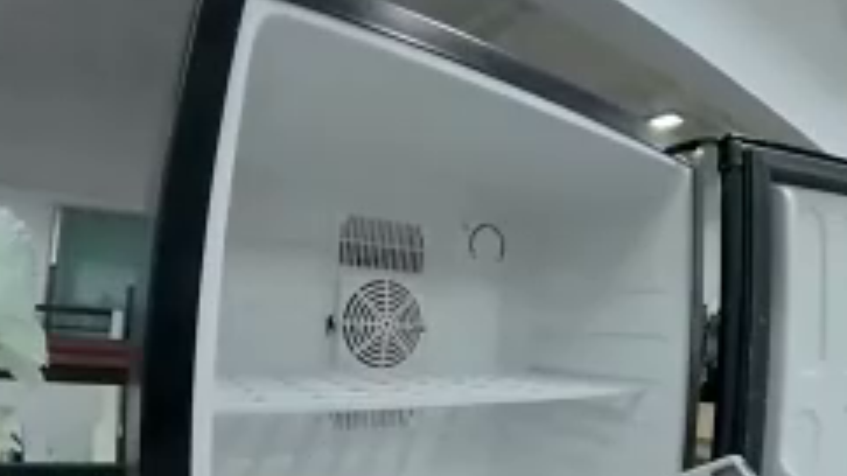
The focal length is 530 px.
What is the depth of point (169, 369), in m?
0.196
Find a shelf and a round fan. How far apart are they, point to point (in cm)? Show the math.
Shelf: at (439, 397), depth ≈ 33.1 cm
Round fan: at (383, 316), depth ≈ 47.4 cm
Offset across the image ≈ 7.8 cm
Depth offset = 47.4 − 33.1 = 14.3 cm
Straight-line distance = √(offset across the image² + depth offset²) = √(7.8² + 14.3²) = 16.3 cm
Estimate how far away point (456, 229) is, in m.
0.543
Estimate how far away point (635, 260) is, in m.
0.476
